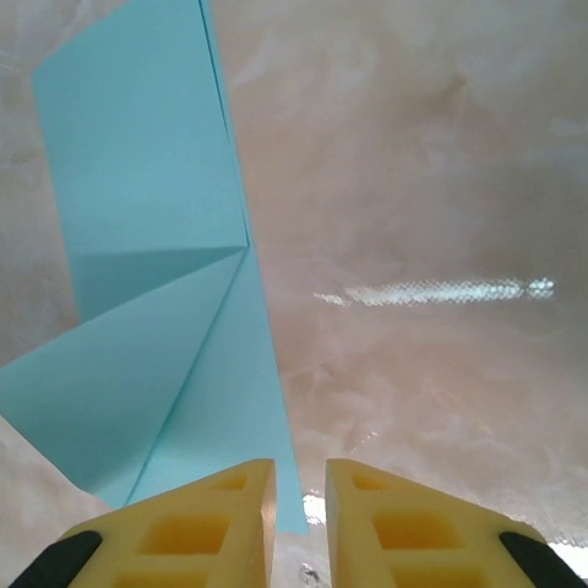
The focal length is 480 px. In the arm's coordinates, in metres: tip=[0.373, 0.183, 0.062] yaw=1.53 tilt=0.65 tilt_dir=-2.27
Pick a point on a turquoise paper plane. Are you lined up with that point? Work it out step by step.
Turquoise paper plane: pixel (158, 395)
Spot straight below the gripper: (396, 409)
Offset right in the picture ≈ -0.093 m
Offset up in the picture ≈ -0.008 m (as if seen from straight overhead; perspective puts the point's pixel above the landing spot)
Picture right, in the arm's axes = (cos(yaw), sin(yaw)) = (cos(1.53), sin(1.53)) = (0.041, 0.999)
Picture up, in the arm's axes = (-sin(yaw), cos(yaw)) = (-0.999, 0.041)
Move = offset right · picture right + offset up · picture up = -0.093 · (0.041, 0.999) + (-0.008) · (-0.999, 0.041) = (0.004, -0.093) m
Target = tip + move = (0.373, 0.183) + (0.004, -0.093) = (0.377, 0.090) m
Distance to move = √(0.004² + (-0.093)²) = 0.093 m
Lined up (within 0.02 m)? 0.093 ≥ 0.02, so no
